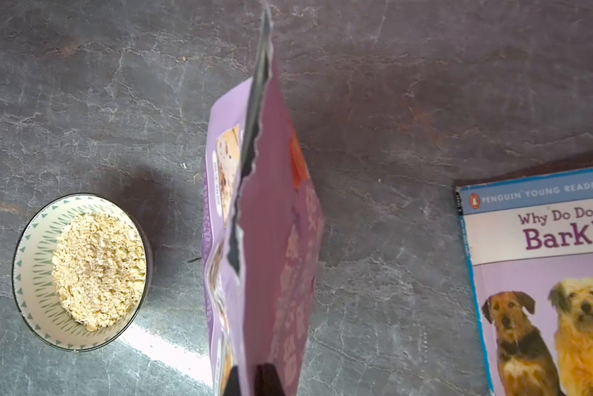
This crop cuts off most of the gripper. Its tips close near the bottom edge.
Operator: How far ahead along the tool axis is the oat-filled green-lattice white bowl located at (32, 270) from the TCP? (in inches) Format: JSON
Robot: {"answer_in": 6.0}
